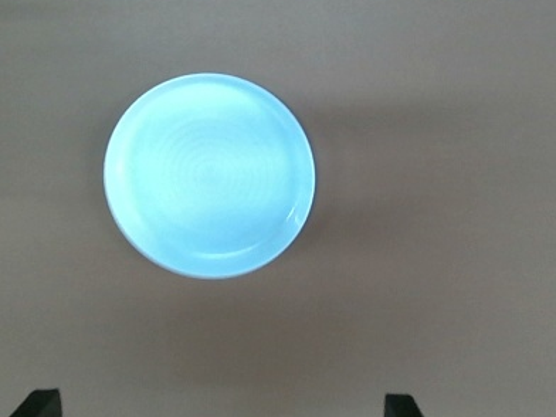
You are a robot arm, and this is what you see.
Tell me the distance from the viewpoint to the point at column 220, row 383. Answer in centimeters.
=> 56 cm
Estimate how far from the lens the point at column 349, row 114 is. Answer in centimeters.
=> 48 cm
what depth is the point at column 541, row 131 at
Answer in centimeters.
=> 49 cm
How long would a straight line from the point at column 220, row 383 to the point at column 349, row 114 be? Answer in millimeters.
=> 301 mm
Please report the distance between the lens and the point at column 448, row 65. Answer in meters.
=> 0.47 m
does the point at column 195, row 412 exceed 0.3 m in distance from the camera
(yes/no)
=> Yes
